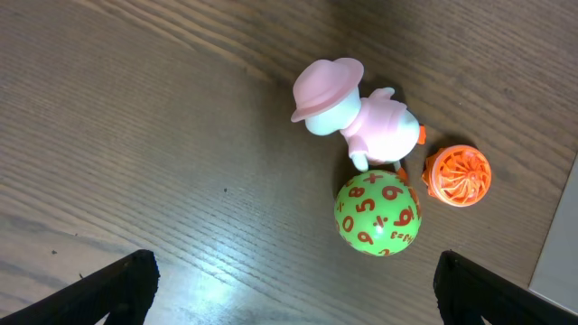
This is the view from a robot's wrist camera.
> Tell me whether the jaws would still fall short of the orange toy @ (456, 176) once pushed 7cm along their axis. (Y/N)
Y.
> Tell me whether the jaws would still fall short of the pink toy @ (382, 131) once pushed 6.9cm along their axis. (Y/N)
Y.
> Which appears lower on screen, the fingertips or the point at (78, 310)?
The point at (78, 310).
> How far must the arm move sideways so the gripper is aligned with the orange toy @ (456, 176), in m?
0.139m right.
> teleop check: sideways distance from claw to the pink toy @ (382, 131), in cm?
7.0cm right.
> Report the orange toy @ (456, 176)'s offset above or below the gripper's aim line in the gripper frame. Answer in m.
0.045m down.
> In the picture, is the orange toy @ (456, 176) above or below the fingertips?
Above.
